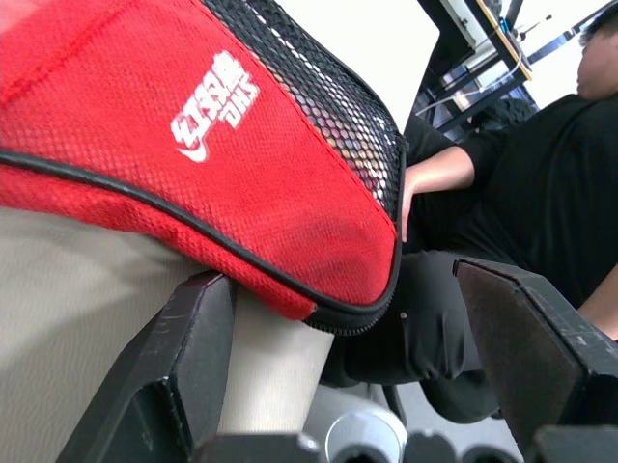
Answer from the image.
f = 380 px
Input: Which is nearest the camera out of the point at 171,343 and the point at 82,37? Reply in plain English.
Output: The point at 171,343 is closer to the camera.
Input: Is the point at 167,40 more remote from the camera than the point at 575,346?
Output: Yes.
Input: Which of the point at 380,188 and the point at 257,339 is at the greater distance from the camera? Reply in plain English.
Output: Probably the point at 380,188.
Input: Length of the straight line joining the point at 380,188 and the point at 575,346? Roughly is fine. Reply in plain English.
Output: Close to 10 cm.
